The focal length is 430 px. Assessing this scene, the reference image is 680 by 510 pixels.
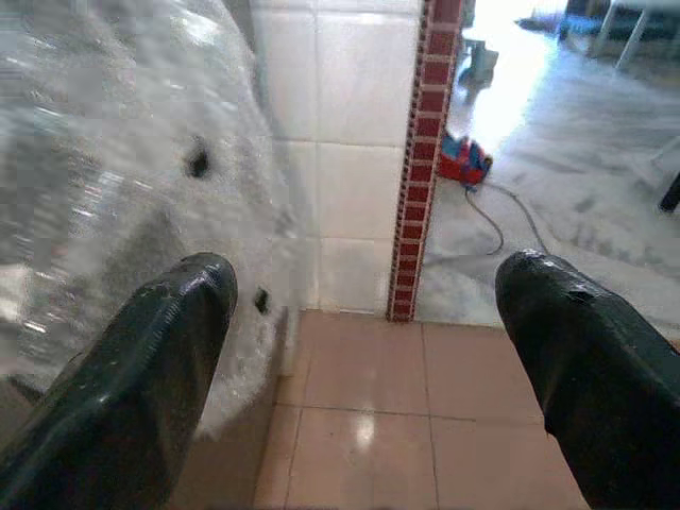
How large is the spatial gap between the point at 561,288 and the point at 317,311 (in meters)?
1.11

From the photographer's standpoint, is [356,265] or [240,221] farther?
[356,265]

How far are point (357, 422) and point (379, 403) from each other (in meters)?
0.07

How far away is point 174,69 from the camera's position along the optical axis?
27.5cm

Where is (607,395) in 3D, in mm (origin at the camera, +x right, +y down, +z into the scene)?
(39, 21, 65)

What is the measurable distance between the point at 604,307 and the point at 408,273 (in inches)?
38.82

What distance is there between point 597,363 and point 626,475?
0.051 ft

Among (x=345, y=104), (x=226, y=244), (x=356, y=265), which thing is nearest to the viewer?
(x=226, y=244)

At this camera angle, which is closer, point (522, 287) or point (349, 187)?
point (522, 287)

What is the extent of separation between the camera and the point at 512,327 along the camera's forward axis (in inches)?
3.74

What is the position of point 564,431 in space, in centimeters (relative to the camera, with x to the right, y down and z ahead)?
(3.8, 3.1, 7.5)

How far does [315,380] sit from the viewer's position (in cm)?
101.4

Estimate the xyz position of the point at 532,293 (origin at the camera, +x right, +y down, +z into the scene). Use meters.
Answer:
(0.038, 0.008, 0.087)

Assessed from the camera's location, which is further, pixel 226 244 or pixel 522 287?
pixel 226 244

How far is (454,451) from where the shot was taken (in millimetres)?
897

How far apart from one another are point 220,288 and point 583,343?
0.07 metres

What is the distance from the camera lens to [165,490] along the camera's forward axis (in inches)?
2.74

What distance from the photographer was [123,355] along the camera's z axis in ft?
0.20

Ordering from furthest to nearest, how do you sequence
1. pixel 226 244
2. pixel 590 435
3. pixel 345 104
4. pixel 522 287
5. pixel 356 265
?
pixel 356 265 → pixel 345 104 → pixel 226 244 → pixel 522 287 → pixel 590 435

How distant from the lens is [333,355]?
106.8 centimetres

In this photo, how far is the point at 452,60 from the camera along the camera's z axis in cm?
73.9

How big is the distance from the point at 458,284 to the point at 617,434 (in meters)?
1.23

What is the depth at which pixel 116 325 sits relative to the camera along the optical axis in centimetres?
6.8
